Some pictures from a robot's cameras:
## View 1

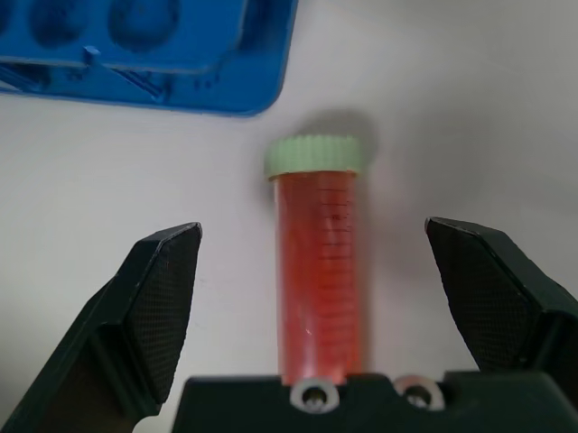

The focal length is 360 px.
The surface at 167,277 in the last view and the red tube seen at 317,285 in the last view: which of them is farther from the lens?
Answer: red tube seen at 317,285 in the last view
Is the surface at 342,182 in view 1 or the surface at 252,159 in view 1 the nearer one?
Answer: surface at 342,182 in view 1
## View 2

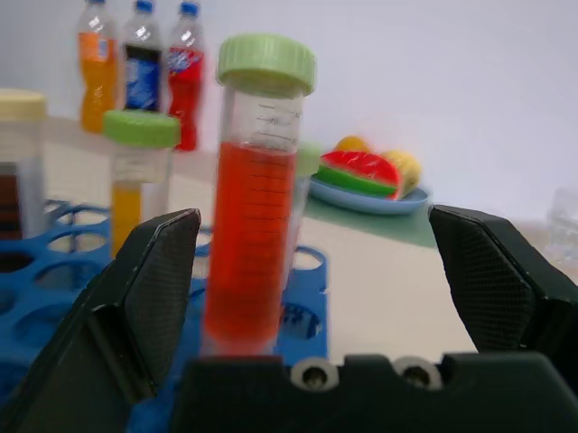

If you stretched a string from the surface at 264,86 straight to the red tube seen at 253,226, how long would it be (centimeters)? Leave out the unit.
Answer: 4.5
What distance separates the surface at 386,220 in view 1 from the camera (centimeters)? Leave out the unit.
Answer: 13.4
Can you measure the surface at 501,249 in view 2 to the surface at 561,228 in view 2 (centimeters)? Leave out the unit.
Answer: 50.7
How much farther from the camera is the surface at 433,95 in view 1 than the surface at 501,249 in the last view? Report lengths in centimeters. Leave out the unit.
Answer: 6.3
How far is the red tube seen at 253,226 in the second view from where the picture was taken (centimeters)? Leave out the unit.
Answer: 11.8
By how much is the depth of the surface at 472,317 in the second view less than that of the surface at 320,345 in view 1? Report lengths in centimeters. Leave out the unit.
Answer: 3.6
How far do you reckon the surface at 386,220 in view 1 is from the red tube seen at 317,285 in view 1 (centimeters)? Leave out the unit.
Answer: 3.8
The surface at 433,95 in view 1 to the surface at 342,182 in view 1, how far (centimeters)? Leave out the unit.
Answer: 5.2
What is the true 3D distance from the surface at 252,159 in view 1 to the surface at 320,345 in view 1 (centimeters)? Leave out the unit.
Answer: 7.7
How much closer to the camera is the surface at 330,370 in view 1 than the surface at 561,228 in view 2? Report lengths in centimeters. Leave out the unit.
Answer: 34.6
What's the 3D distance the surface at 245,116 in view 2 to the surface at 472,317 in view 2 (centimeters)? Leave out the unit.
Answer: 8.6
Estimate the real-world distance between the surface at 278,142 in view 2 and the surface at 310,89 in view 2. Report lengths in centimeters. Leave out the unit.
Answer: 2.4
